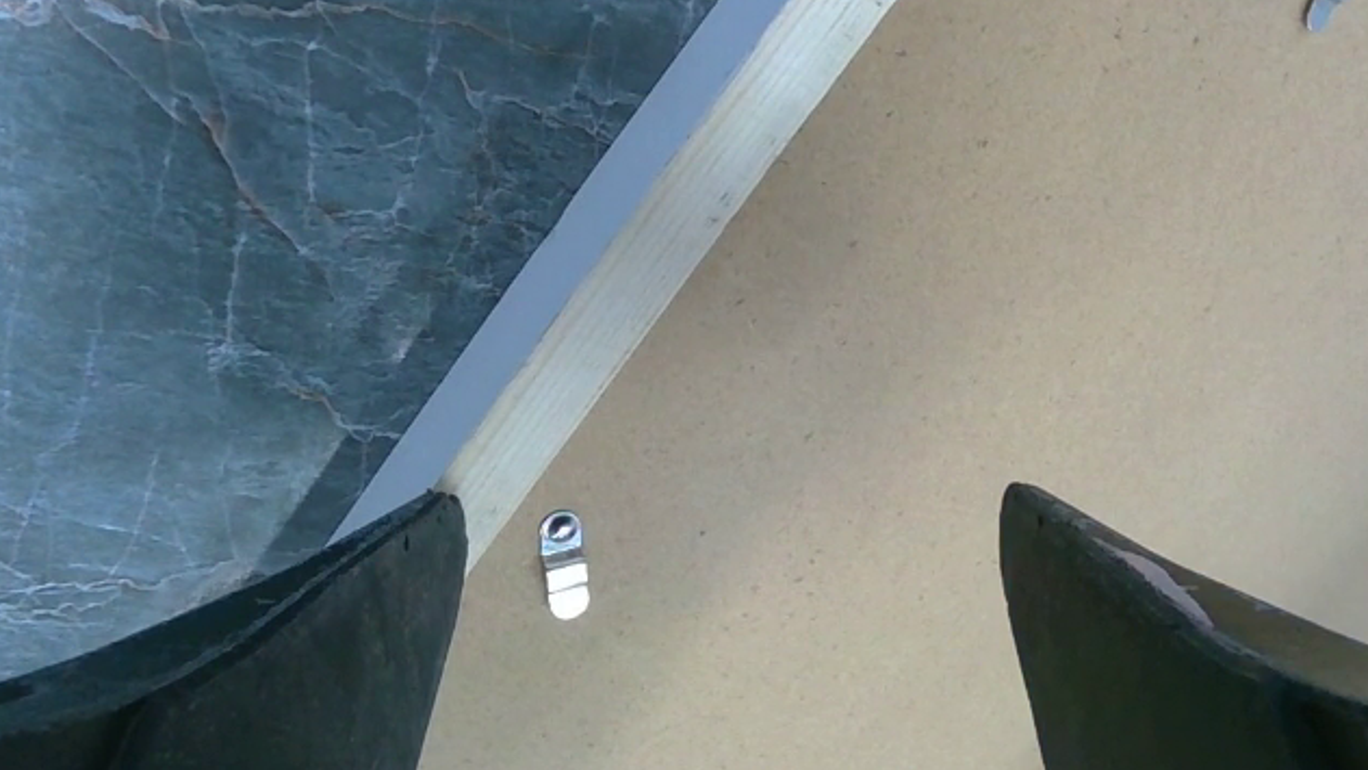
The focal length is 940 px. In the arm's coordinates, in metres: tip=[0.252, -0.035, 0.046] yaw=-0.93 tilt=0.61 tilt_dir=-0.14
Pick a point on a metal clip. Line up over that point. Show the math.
Metal clip: at (564, 562)
Going straight down, the gripper lands at: (644, 416)
Offset right in the picture ≈ -0.018 m
Offset up in the picture ≈ -0.028 m
Picture right, in the arm's axes = (cos(yaw), sin(yaw)) = (cos(-0.93), sin(-0.93)) = (0.598, -0.802)
Picture up, in the arm's axes = (-sin(yaw), cos(yaw)) = (0.802, 0.598)
Move = offset right × picture right + offset up × picture up = -0.018 × (0.598, -0.802) + (-0.028) × (0.802, 0.598) = (-0.033, -0.002) m
Target = tip + move = (0.252, -0.035) + (-0.033, -0.002) = (0.219, -0.037) m
Length of the move = √((-0.033)² + (-0.002)²) = 0.033 m
Lined up already (within 0.02 m)? 0.033 ≥ 0.02, so no
